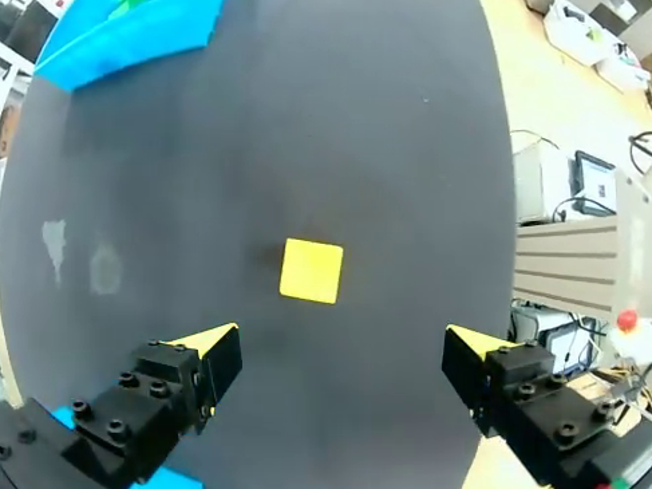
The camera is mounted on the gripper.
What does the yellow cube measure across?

Around 30 millimeters

